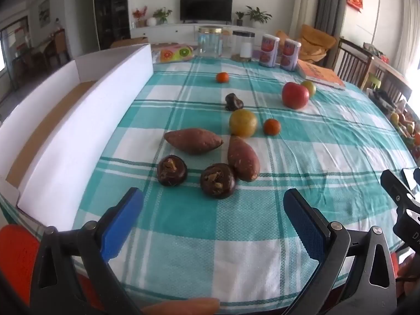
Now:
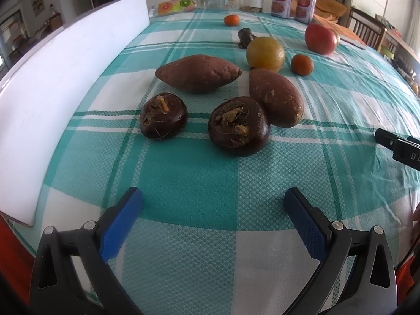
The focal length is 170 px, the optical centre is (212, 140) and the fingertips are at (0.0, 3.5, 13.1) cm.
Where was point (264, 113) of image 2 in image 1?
[233, 175]
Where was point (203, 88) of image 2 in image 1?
[198, 152]
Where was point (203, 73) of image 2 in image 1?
[197, 144]
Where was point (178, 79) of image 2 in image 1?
[180, 145]
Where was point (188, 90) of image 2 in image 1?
[187, 152]
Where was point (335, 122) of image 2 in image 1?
[290, 172]
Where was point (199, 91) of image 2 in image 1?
[194, 153]
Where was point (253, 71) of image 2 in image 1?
[232, 139]
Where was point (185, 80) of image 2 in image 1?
[185, 146]
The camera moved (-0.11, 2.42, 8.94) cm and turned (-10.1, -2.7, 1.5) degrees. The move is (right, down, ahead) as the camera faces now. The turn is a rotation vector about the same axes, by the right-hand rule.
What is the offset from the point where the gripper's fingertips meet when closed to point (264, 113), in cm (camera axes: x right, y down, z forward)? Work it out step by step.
Same point in image 1: (233, 175)
Lens distortion: small
Corrected for the turn = (233, 175) rotated by (10.1, 2.7, -1.5) degrees = (241, 144)
Shift in y = 144 - 113 = 31 px
Pixels from centre = 144 - 140 = 4 px
Depth = (focal length * move down - pixels from centre * move ahead) / shift = (170 * 2.42 - 4 * 8.94) / 31 = (411.4 - 35.76) / 31 = 375.64 / 31 = 12.1 cm
Right of the camera ≈ 3.9 cm
Down from the camera ≈ -2.0 cm
From the fingertips = (right, down, depth) - fingertips = (3.9, -2.0, 12.1) - (0.0, 3.5, 13.1) = (3.9, -5.5, -1.0) cm
Would the fingertips close on that exact spot? no
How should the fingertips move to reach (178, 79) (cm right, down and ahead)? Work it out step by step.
Same point in image 1: (180, 145)
Lens distortion: too large to triangulate
Depth by eye ≈ 15.5 cm
Right of the camera ≈ -3.3 cm
Down from the camera ≈ -5.9 cm
From the fingertips = (right, down, depth) - fingertips = (-3.3, -5.9, 15.5) - (0.0, 3.5, 13.1) = (-3.3, -9.4, 2.4) cm
Would the fingertips close on that exact spot? no
